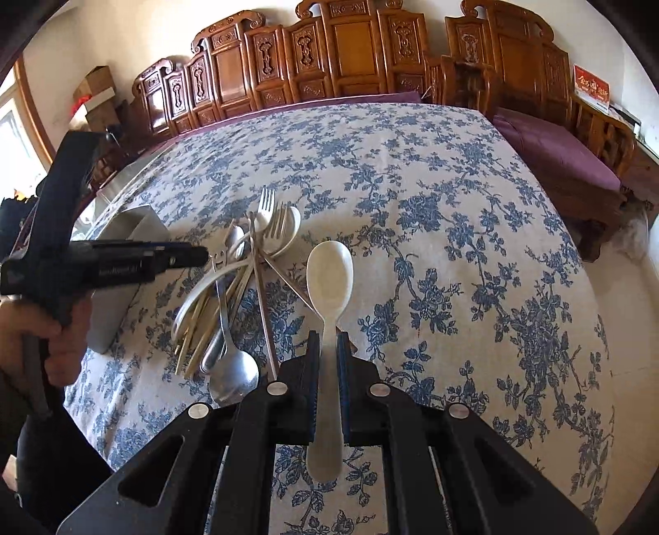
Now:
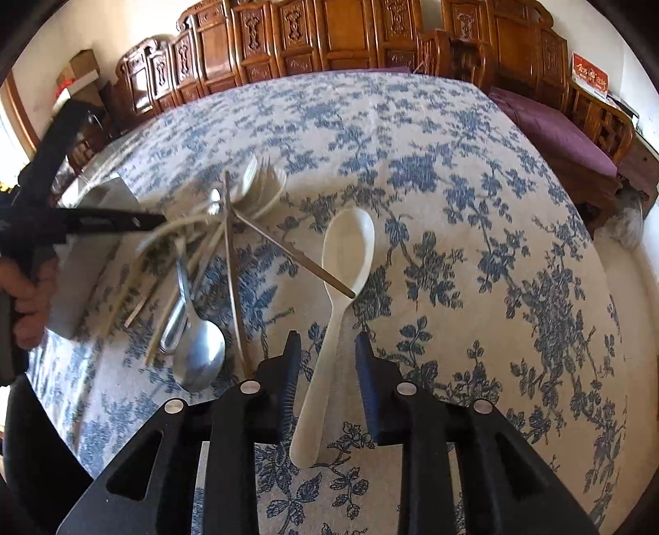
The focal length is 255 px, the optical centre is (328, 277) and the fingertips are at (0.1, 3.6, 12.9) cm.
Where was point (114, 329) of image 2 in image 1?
[152, 347]
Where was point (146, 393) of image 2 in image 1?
[186, 404]
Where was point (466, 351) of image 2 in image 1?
[458, 369]
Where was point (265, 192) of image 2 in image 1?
[286, 233]
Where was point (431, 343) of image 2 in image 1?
[429, 363]
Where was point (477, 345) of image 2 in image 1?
[468, 364]
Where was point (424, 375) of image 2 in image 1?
[423, 389]
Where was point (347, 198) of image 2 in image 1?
[361, 238]
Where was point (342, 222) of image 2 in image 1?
[358, 261]
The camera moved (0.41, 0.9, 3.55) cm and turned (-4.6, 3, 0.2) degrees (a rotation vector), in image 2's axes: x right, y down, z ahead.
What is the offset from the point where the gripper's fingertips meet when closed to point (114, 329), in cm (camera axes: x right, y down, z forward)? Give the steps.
In image 1: (152, 347)
Lens distortion: too large to triangulate
Estimated depth ≈ 16.4 cm
Right of the camera ≈ -19.2 cm
Down from the camera ≈ 4.6 cm
From the fingertips = (right, down, depth) − fingertips = (-19.2, 4.6, 16.4) − (0.1, 3.6, 12.9) = (-19.3, 1.0, 3.5) cm
Is that point where the fingertips would close? no
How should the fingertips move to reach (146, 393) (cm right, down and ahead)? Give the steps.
In image 1: (186, 404)
Lens distortion: too large to triangulate
Estimated depth ≈ 13.2 cm
Right of the camera ≈ -12.8 cm
Down from the camera ≈ 8.2 cm
From the fingertips = (right, down, depth) − fingertips = (-12.8, 8.2, 13.2) − (0.1, 3.6, 12.9) = (-12.9, 4.6, 0.3) cm
Is that point where the fingertips would close? no
